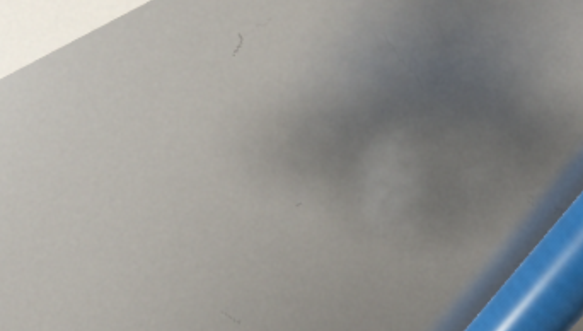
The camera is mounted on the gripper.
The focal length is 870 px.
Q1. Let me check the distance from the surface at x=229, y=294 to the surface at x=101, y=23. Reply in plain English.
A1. Straight line: 6 centimetres.

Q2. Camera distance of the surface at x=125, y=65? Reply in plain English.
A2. The camera is 19 centimetres from the surface at x=125, y=65.

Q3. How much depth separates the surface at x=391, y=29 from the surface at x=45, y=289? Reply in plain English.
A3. Around 3 centimetres, I think.

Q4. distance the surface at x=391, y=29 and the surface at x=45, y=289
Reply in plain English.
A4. Roughly 10 centimetres in a straight line.

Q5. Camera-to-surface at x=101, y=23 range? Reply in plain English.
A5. Approximately 19 centimetres.

